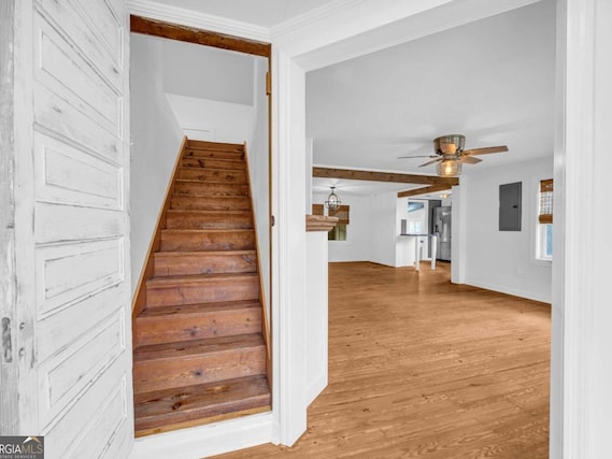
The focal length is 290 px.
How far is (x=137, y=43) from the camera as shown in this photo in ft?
6.83

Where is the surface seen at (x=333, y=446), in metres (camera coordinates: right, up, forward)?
(0.15, -1.11, 1.46)

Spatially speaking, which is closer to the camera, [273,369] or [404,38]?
[404,38]

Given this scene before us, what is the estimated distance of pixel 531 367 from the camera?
2232 millimetres

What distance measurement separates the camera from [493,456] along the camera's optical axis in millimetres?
1376

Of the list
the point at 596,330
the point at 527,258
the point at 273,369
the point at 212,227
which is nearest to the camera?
the point at 596,330

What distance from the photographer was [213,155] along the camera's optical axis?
12.8ft

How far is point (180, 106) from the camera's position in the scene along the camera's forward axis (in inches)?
173

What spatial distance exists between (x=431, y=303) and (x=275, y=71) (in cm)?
389

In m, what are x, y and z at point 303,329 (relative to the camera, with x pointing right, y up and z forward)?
(-0.01, -0.55, 1.57)

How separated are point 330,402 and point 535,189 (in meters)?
4.57

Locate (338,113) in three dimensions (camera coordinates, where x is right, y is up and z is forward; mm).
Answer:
(321, 1136, 2786)

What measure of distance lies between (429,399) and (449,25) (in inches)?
82.1

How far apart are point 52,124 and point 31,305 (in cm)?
48

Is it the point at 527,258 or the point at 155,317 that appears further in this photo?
the point at 527,258

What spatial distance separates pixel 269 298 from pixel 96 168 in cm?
103

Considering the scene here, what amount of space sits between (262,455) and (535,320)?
358 centimetres

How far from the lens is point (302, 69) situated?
4.96 feet

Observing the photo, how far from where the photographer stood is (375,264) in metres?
8.54

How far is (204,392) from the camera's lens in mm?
1617

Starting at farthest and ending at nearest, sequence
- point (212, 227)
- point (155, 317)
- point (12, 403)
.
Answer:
point (212, 227)
point (155, 317)
point (12, 403)

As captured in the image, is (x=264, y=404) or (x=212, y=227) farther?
(x=212, y=227)

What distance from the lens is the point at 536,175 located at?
169 inches
